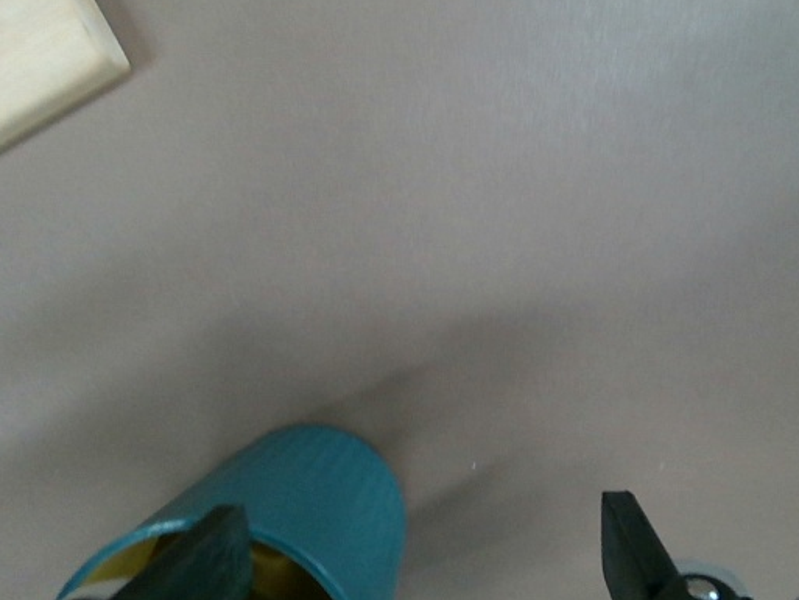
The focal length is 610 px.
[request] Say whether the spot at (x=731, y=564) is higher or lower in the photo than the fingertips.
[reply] lower
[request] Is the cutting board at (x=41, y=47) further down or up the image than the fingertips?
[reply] up
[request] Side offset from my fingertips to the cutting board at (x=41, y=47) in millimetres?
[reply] 123 millimetres left
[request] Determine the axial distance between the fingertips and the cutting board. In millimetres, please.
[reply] 41 millimetres
